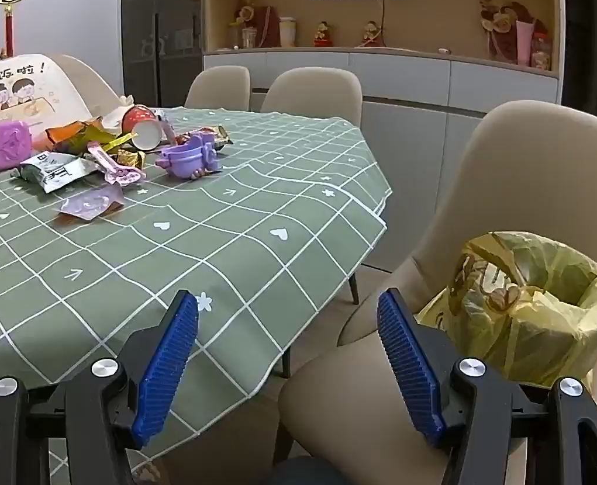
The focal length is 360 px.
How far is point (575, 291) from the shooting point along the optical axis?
14.33 inches

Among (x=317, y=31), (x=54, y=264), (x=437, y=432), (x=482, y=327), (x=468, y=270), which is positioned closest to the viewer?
(x=437, y=432)

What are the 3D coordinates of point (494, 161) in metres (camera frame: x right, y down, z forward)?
(0.364, -0.141, 0.584)

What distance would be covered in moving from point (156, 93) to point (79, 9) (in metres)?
0.814

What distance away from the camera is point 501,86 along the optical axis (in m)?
1.048

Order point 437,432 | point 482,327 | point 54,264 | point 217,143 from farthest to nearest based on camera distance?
point 217,143 → point 482,327 → point 54,264 → point 437,432

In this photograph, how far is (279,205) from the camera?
13.97 inches

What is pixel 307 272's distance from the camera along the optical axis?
12.10 inches

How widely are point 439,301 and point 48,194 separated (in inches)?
20.56

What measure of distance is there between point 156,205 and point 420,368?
324 millimetres

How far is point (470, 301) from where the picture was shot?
0.322 metres

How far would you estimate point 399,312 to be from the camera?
0.356ft

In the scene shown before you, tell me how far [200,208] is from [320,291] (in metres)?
0.142

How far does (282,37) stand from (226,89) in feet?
1.622

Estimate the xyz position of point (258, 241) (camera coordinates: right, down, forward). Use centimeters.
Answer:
(-3.2, -0.1, 29.5)

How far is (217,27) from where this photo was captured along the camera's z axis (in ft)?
5.358

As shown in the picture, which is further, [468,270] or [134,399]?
[468,270]

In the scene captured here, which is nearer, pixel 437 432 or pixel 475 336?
pixel 437 432

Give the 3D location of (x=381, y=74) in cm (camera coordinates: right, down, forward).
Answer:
(32.8, -64.5, 126.8)

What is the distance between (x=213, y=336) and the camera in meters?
0.237

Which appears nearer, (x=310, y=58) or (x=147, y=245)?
(x=147, y=245)

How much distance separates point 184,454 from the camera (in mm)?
842

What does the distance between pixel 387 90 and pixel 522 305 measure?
120.4 centimetres
